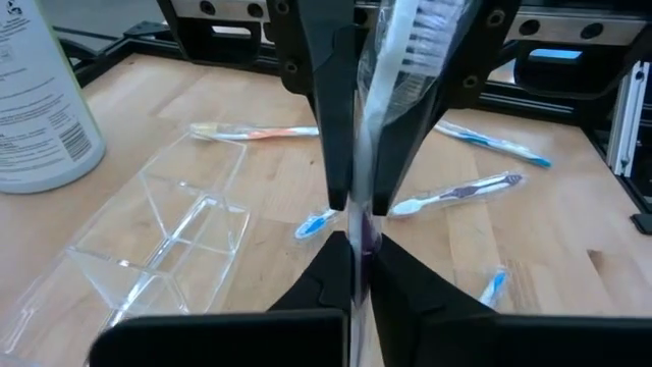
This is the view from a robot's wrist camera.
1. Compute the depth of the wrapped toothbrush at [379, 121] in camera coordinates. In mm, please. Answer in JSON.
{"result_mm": 82}
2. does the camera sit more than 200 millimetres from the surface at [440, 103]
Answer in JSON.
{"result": false}
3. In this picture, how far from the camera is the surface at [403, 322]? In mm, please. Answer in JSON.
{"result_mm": 66}
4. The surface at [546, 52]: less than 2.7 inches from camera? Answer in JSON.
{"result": false}
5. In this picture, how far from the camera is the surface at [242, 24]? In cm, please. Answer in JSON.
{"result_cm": 14.0}
